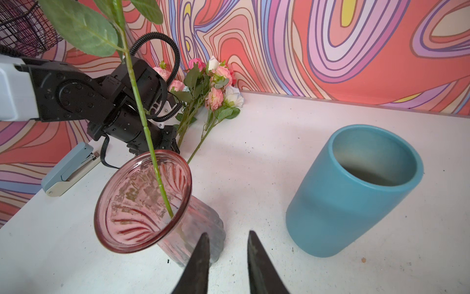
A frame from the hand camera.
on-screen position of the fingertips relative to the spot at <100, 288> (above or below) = above
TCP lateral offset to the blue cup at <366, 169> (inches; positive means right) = +6
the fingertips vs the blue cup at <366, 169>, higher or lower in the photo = lower
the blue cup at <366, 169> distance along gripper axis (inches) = 4
